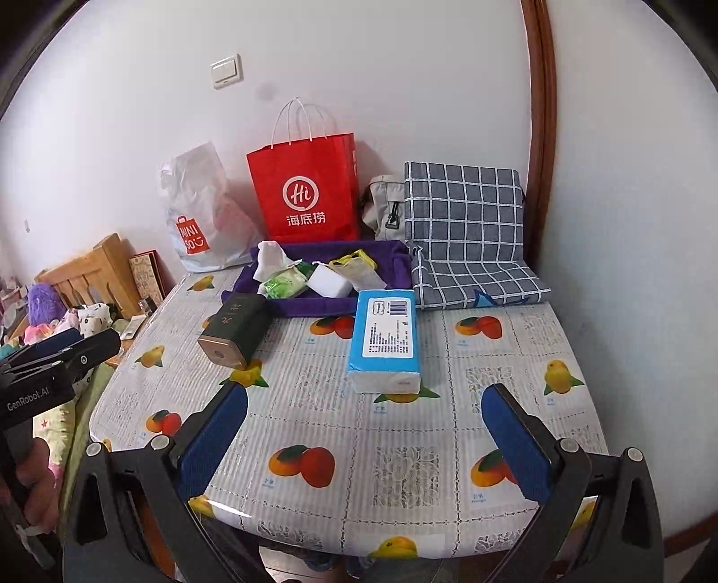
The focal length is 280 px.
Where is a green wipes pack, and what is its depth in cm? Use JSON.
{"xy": [282, 284], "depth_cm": 50.9}
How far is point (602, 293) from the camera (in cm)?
41.5
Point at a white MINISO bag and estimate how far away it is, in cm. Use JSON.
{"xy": [197, 215], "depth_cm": 52.3}
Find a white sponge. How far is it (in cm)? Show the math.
Pixel: (330, 280)
Endpoints: (322, 296), (337, 273)
Size in the image = sqrt((337 - 322)**2 + (296 - 273)**2) = 27 px
Actual size ~ 5.0 cm
Depth = focal length * actual size / size in the image = 280 * 5.0 / 27 = 51.9 cm
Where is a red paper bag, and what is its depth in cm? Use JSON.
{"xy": [305, 192], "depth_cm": 57.8}
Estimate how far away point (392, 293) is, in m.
0.431
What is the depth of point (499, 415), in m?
0.092
